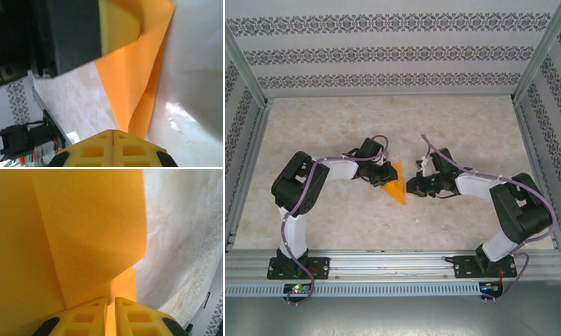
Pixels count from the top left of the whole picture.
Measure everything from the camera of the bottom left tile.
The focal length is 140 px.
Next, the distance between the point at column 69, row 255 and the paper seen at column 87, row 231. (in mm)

14

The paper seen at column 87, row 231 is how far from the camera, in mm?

65

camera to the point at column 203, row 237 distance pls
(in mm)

225

